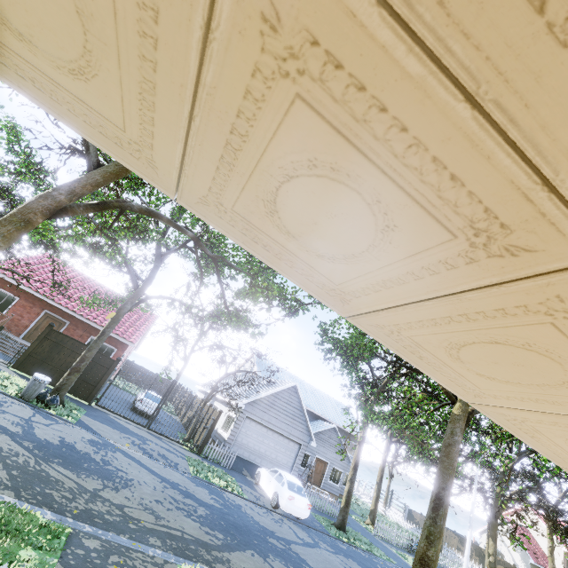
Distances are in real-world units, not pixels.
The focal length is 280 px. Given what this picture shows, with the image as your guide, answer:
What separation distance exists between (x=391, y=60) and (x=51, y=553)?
7479mm

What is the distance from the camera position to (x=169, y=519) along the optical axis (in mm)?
7824

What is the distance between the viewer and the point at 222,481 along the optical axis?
13.9m

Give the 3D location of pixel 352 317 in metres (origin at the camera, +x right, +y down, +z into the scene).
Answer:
(0.35, 0.17, 1.45)

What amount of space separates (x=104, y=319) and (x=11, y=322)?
5162mm

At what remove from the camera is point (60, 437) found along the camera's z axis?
9.50 metres

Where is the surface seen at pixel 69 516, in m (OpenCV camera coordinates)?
(-4.45, 4.81, 5.89)

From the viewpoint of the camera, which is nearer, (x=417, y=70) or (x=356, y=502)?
(x=417, y=70)

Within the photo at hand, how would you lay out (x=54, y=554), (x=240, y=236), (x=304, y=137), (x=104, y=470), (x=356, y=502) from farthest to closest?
(x=356, y=502) → (x=104, y=470) → (x=54, y=554) → (x=240, y=236) → (x=304, y=137)

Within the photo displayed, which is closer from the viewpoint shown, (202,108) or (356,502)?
(202,108)

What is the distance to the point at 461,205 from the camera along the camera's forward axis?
2.27ft

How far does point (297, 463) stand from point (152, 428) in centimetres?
1096

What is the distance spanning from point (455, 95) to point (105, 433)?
618 inches

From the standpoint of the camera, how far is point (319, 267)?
1200mm

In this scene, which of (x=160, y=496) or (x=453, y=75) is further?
(x=160, y=496)

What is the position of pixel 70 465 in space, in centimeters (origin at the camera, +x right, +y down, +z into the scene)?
(-596, 507, 793)

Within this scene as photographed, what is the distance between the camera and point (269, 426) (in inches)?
811

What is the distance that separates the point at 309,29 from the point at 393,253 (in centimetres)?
63

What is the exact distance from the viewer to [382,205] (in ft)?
2.60

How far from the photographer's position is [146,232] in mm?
12875

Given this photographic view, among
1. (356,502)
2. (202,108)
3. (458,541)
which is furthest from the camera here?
(458,541)

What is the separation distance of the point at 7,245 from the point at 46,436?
6.90 meters

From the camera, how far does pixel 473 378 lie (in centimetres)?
143
